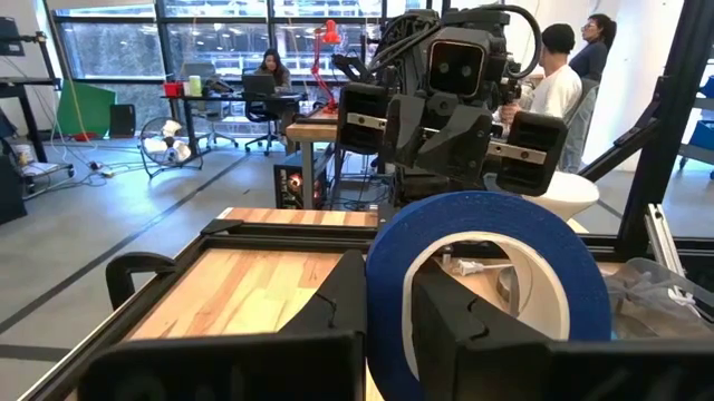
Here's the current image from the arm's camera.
Operator: Estimate the distance that separates the point at (222, 59) and the point at (41, 178). Answer in metres.
Robot: Somewhere around 2.18 meters.
Operator: So which is further, the point at (103, 202) or the point at (222, 59)?
Robot: The point at (222, 59).
Operator: what depth is the point at (164, 21) at
Answer in metres.
Robot: Close to 4.08 meters.
Operator: What is the distance between the camera and the point at (133, 78) in metres?
Robot: The depth is 4.37 meters.
Operator: Depth of the point at (65, 201) from the viewer in metres?
Robot: 3.16 meters or so.
Operator: How far does the camera sit from the point at (41, 178) in metres?
Robot: Approximately 3.49 meters.
Operator: The point at (469, 253) — depth in metres?
Robot: Close to 0.61 meters.
